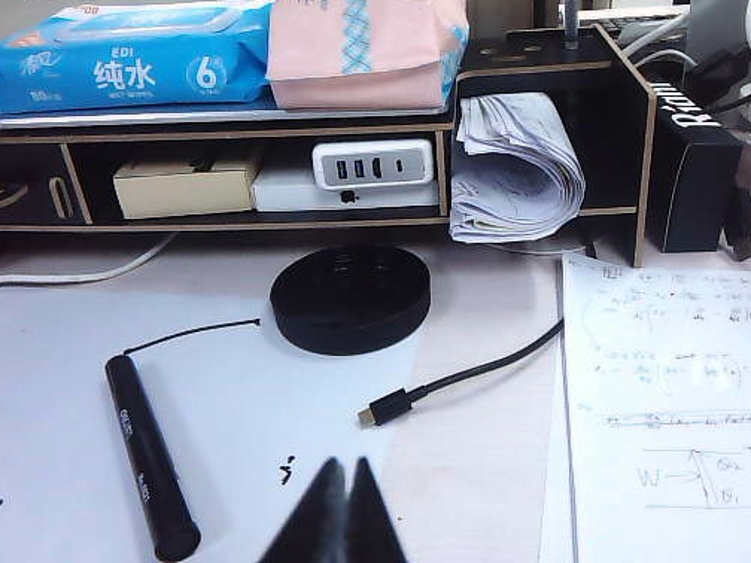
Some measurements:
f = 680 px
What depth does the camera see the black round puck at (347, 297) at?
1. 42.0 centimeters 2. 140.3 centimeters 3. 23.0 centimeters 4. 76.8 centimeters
1.
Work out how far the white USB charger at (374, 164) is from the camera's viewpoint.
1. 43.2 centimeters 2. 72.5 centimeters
1.
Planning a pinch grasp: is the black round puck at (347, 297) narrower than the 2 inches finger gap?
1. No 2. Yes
1.
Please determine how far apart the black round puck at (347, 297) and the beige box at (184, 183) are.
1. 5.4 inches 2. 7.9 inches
1.
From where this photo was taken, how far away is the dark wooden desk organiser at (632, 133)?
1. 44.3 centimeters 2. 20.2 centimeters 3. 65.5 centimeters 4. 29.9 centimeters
1.
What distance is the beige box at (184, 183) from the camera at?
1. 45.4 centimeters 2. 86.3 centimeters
1.
